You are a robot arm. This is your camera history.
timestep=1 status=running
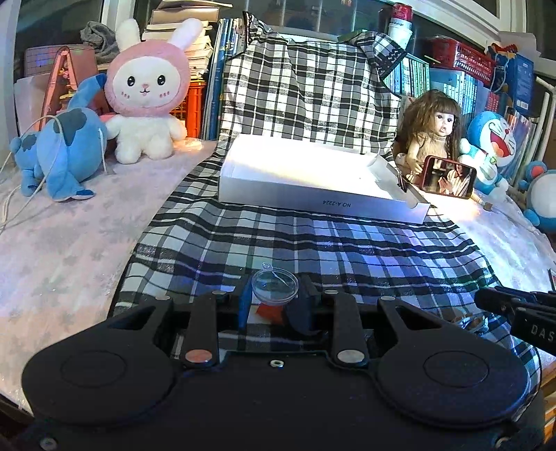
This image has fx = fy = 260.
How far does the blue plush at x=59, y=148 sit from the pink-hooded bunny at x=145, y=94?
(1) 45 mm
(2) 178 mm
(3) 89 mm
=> (2) 178 mm
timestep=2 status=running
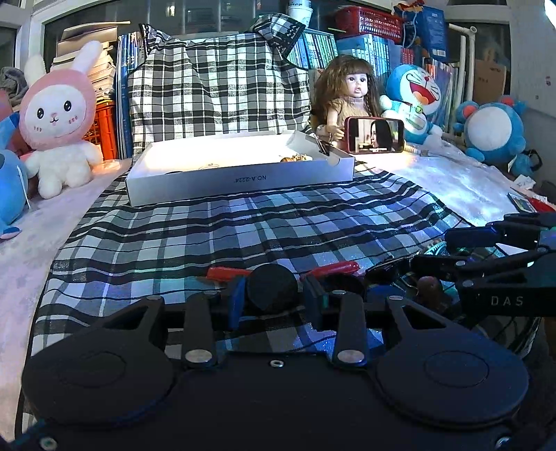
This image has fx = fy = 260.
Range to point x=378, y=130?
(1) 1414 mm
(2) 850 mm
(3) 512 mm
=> (3) 512 mm
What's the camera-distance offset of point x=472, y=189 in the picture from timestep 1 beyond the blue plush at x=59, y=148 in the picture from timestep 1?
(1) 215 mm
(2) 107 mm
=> (1) 215 mm
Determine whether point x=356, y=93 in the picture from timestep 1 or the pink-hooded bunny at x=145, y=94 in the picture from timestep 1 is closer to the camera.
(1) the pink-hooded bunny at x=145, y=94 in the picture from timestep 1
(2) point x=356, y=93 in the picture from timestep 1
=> (1) the pink-hooded bunny at x=145, y=94 in the picture from timestep 1
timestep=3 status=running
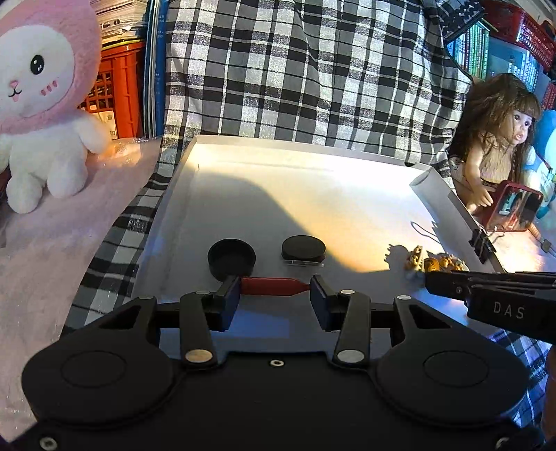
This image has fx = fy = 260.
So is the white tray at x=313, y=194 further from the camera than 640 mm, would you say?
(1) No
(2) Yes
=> (1) No
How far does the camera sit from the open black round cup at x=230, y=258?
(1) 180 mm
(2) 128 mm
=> (1) 180 mm
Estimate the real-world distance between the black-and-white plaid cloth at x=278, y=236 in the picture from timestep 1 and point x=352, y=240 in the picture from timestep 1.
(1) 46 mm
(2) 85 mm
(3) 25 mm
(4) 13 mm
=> (2) 85 mm
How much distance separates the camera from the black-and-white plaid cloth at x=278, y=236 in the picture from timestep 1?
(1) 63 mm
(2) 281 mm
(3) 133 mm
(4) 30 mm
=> (2) 281 mm
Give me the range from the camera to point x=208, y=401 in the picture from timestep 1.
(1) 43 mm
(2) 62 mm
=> (1) 43 mm
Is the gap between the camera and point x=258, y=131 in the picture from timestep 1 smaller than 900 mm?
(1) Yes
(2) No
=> (1) Yes
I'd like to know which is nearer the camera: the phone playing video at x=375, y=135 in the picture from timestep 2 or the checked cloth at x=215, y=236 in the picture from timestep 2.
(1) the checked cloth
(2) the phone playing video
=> (1) the checked cloth
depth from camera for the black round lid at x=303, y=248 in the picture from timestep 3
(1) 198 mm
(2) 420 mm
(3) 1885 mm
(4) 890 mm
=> (1) 198 mm
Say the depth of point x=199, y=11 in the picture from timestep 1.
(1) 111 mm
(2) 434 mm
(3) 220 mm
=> (2) 434 mm
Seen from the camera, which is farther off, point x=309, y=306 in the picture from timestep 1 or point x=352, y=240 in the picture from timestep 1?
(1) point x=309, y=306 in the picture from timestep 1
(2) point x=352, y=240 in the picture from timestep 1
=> (2) point x=352, y=240 in the picture from timestep 1
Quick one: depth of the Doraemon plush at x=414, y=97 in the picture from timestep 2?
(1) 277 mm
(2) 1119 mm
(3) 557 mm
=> (3) 557 mm
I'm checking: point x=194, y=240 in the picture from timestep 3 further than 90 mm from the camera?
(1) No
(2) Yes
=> (2) Yes
